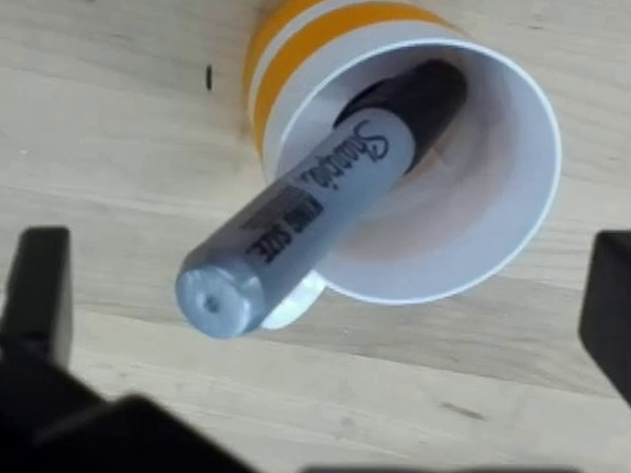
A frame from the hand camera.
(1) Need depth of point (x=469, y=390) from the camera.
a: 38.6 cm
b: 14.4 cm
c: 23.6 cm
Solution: a: 38.6 cm
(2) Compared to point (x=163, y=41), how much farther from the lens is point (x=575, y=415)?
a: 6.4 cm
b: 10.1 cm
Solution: b: 10.1 cm
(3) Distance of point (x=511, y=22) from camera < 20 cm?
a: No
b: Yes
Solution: a: No
